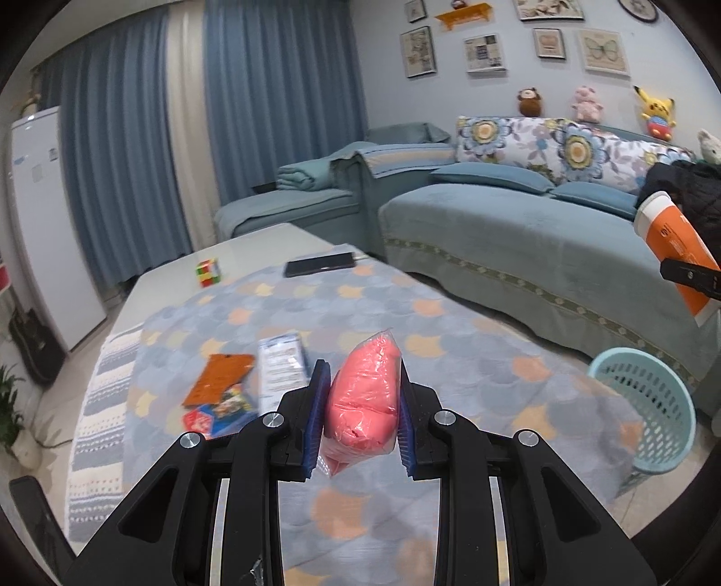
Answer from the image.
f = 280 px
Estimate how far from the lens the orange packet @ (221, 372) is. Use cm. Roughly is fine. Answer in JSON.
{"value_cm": 34}
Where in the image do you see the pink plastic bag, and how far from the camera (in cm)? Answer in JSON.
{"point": [367, 392], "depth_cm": 10}
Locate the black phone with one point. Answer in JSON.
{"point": [320, 265]}
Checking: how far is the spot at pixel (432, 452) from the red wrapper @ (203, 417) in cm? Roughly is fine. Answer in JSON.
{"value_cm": 30}
